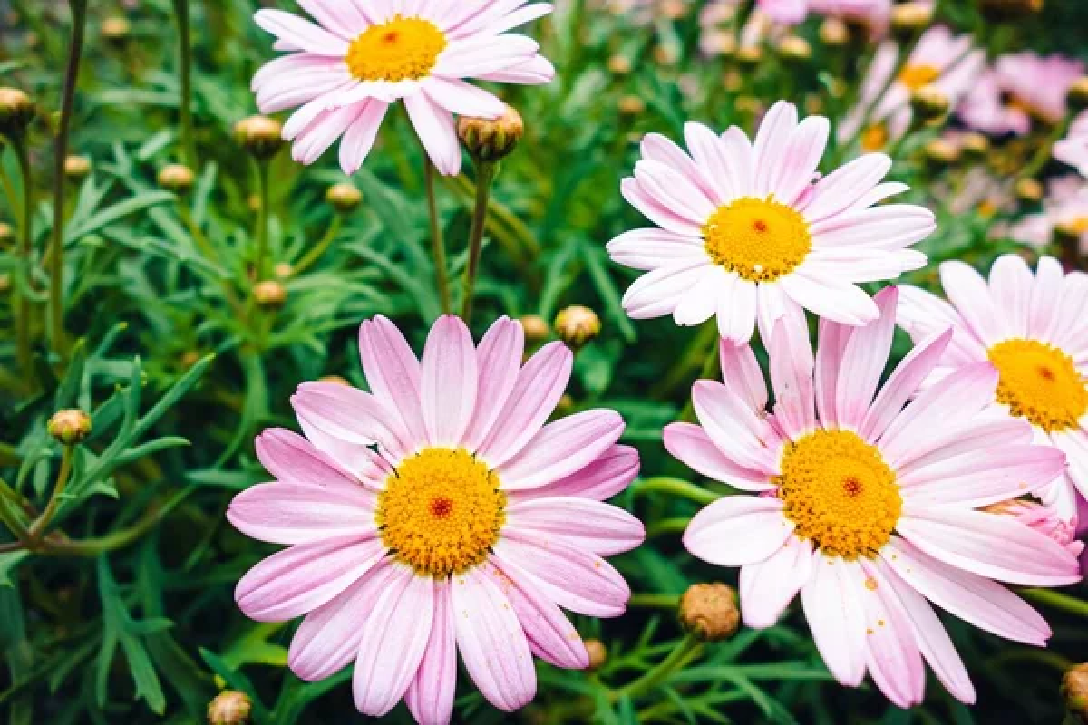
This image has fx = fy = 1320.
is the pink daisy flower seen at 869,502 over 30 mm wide Yes.
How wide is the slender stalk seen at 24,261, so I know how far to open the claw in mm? 2 mm.
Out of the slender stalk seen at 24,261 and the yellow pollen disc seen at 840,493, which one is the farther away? The slender stalk.
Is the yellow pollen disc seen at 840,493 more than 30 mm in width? No.
